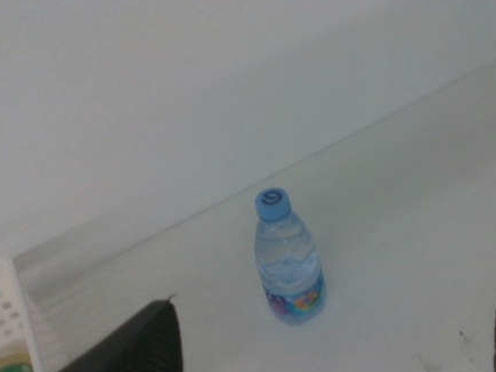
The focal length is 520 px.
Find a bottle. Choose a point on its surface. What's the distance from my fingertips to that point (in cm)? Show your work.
Where the fingertips would meet: pixel (338, 335), depth ≈ 11.9 cm
Bottle: pixel (286, 253), depth ≈ 48.9 cm
Forward = object depth - fingertip depth = 48.9 - 11.9 = 37.0 cm
Right of the fingertips ≈ -3.6 cm
Down from the fingertips ≈ 2.0 cm
Distance = sqrt(forward^2 + right^2 + down^2) = sqrt(37.0^2 + (-3.6)^2 + 2.0^2) = 37.2 cm
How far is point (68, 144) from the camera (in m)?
0.580
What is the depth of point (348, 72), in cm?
74.1
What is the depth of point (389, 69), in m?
0.779
